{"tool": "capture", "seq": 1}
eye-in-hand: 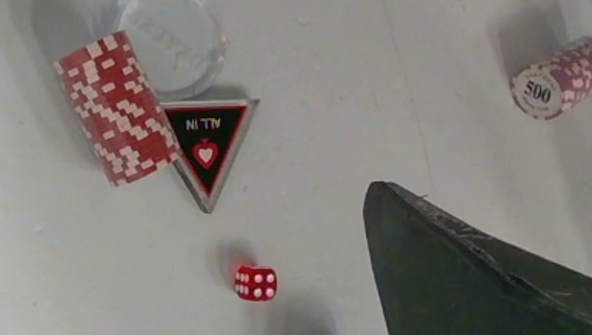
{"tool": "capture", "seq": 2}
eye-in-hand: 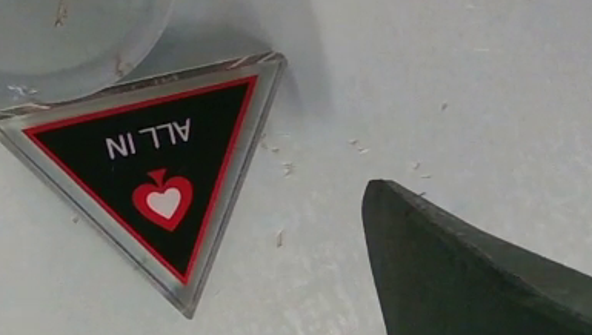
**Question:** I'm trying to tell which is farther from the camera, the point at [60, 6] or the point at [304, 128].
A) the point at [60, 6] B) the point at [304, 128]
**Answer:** B)

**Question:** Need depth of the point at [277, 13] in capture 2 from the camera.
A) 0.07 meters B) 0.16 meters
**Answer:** B)

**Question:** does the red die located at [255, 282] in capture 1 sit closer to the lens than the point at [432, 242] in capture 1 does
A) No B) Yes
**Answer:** A)

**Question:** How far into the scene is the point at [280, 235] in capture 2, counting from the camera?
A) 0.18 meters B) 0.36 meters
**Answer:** A)

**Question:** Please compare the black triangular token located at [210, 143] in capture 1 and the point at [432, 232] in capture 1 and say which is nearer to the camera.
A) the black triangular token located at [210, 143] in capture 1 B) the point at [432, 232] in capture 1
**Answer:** B)

